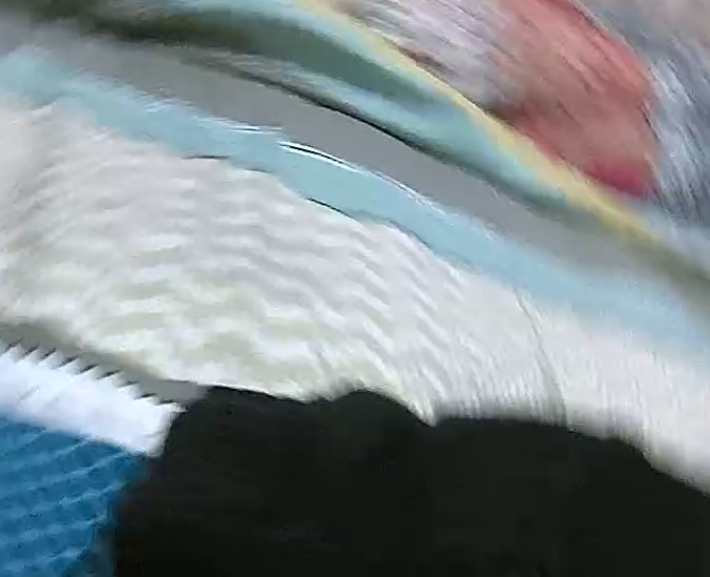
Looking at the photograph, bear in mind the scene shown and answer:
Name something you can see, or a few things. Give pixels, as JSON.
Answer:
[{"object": "black pants", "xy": [444, 535]}]

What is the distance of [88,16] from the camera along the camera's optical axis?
28.02 inches

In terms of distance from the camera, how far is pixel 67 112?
0.563 m

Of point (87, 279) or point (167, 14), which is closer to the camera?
point (87, 279)

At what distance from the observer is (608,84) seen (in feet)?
2.916

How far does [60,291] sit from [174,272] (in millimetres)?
77

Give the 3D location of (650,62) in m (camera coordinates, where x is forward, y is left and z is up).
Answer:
(0.962, -0.398, 0.307)

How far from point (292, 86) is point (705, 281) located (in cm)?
53.1

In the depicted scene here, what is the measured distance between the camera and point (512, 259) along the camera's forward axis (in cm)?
68.3

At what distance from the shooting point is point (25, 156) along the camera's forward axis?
1.595 ft

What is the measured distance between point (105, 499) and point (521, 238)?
527 mm

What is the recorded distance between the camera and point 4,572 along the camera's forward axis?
24.5cm

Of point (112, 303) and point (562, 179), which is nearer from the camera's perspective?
point (112, 303)

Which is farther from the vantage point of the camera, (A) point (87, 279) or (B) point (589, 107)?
(B) point (589, 107)

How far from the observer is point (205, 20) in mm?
726

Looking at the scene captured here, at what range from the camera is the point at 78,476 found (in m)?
0.296

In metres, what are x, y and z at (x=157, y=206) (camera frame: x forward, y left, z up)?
(0.495, 0.126, 0.055)

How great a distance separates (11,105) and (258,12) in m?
0.281
